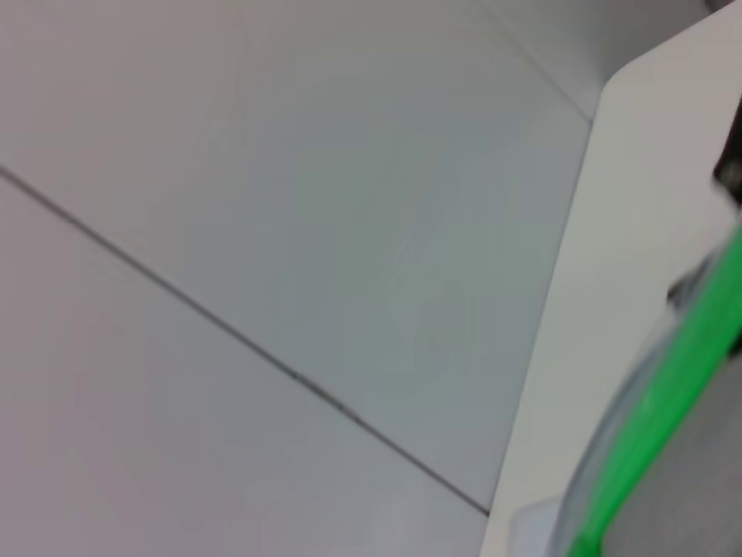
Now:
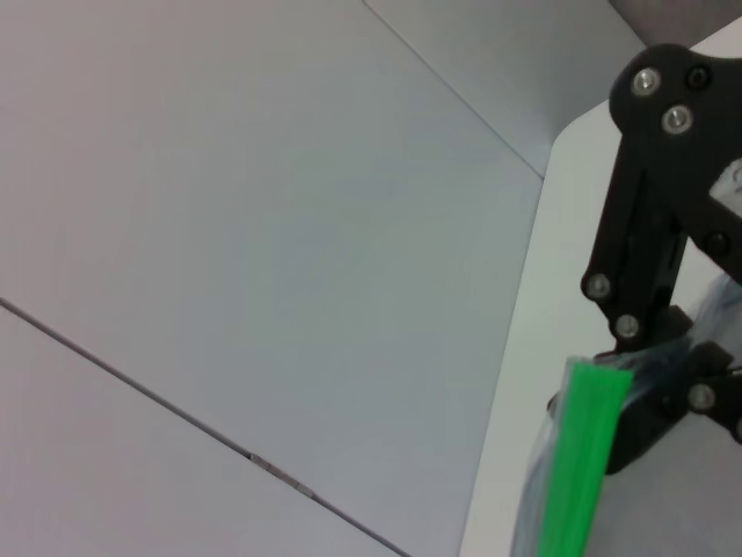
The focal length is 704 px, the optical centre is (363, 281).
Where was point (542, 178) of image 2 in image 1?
[590, 123]
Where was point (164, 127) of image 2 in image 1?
[217, 44]
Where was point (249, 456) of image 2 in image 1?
[295, 375]
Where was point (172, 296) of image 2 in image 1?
[223, 214]
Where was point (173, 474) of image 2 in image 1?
[223, 387]
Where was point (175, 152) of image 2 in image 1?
[228, 71]
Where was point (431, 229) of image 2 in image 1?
[479, 166]
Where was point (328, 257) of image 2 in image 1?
[376, 187]
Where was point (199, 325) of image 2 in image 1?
[250, 245]
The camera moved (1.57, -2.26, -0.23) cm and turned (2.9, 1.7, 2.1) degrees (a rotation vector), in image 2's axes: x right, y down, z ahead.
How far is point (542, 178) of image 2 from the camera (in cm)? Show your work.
Same point in image 1: (590, 123)
Lens distortion: small
With the camera's turn undone = (590, 123) rotated by (-2.9, -1.7, -2.1) degrees = (560, 154)
Parallax in y = 154 − 178 = -24 px
Pixels from centre = 154 − 281 = -127 px
Depth = (focal length × move down − pixels from centre × move ahead) ÷ parallax = (704 × (-2.26) − (-127) × (-0.23)) ÷ (-24) = (-1591.04 − 29.21) ÷ (-24) = -1620.25 ÷ (-24) = 67.5 cm
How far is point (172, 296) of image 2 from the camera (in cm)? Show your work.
Same point in image 1: (223, 214)
Lens distortion: small
With the camera's turn undone = (223, 214) rotated by (-2.9, -1.7, -2.1) degrees = (200, 255)
Parallax in y = 255 − 296 = -41 px
Pixels from centre = 255 − 281 = -26 px
Depth = (focal length × move down − pixels from centre × move ahead) ÷ parallax = (704 × (-2.26) − (-26) × (-0.23)) ÷ (-41) = (-1591.04 − 5.98) ÷ (-41) = -1597.02 ÷ (-41) = 39.0 cm
